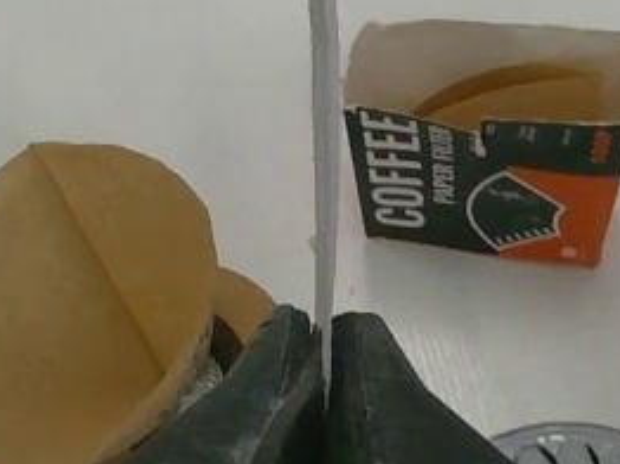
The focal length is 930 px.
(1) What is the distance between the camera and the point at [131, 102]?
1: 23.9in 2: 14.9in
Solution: 1
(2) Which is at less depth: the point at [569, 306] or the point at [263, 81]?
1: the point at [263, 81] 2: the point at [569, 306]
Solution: 2
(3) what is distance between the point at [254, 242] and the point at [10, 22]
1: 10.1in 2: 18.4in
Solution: 1
